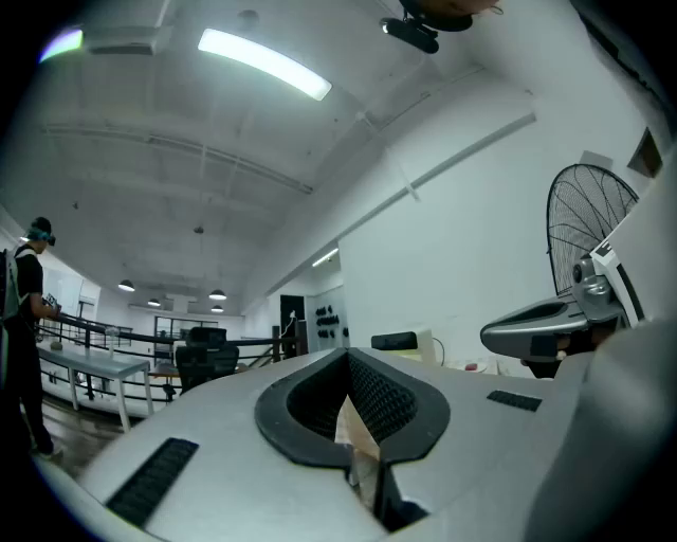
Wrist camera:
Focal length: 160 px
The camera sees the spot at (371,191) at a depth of 154.2 cm.
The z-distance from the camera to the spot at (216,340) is 93.9 cm.
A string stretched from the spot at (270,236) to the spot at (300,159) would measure 215.7 cm.
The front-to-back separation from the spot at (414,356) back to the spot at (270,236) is 305.8 cm.
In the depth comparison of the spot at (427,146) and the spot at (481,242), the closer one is the spot at (481,242).
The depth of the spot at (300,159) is 201.5 cm.
